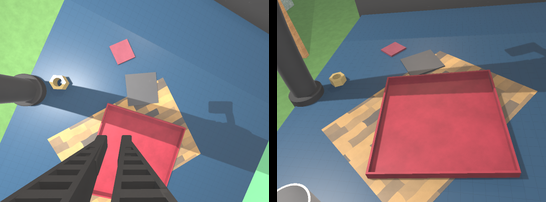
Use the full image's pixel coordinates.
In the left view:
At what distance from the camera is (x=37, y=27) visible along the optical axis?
2.980 feet

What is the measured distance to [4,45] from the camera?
2.913 feet

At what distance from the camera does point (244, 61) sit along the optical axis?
38.1cm

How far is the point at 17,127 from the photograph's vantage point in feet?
1.027

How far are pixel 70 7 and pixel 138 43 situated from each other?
0.222 metres

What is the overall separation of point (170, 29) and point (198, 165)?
0.476 meters

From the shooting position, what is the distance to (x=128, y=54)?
33.3cm

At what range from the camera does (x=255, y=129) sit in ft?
1.303

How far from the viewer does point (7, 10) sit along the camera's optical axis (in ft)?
2.887

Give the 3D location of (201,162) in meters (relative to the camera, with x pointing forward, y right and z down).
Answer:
(0.380, 0.238, 0.217)

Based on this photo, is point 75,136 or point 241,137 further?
point 241,137

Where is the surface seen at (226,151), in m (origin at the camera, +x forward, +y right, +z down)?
(0.388, 0.335, 0.183)

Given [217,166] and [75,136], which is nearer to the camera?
[75,136]

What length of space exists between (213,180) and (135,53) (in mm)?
525

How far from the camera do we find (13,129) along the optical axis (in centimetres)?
31.2

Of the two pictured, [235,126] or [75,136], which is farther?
[235,126]

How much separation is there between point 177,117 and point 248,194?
1.493ft
